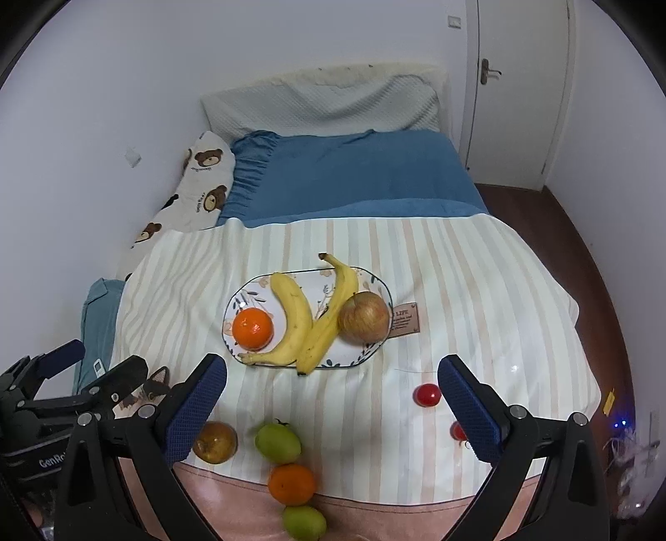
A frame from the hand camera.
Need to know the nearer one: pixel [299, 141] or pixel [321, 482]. pixel [321, 482]
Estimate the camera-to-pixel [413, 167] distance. 1087 mm
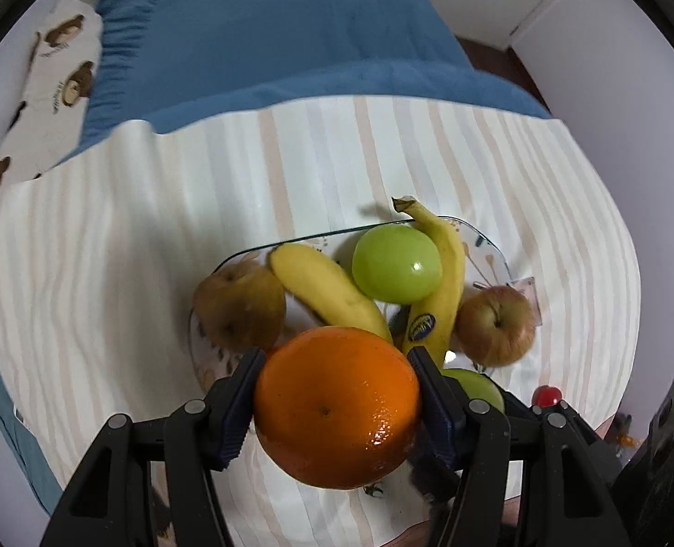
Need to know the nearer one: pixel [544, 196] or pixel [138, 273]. pixel [138, 273]
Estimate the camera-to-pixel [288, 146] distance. 206 mm
